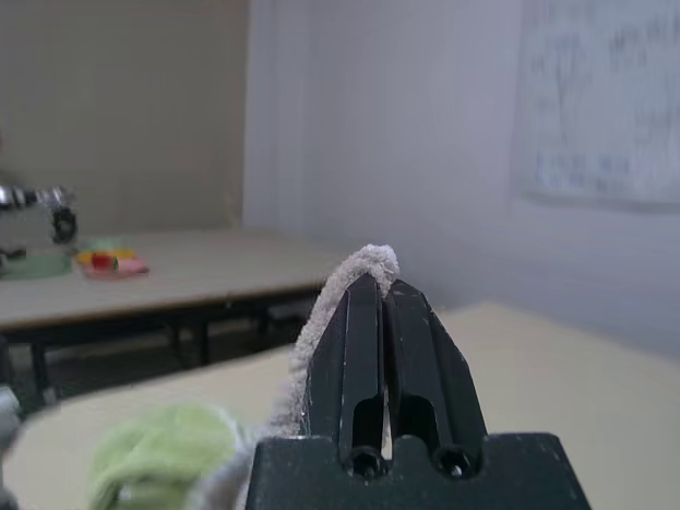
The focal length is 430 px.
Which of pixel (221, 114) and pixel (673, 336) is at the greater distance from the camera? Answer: Pixel (221, 114).
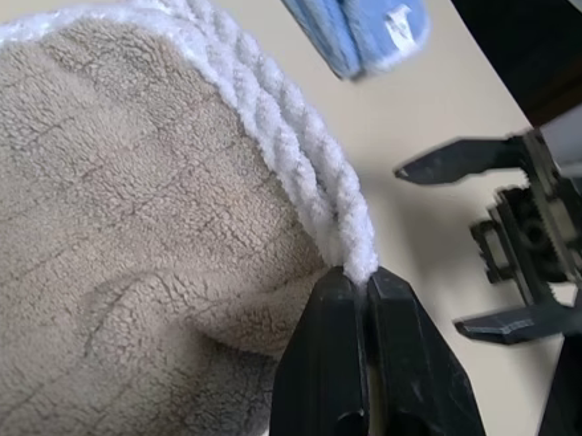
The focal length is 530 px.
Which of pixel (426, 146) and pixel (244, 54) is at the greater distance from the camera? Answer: Pixel (426, 146).
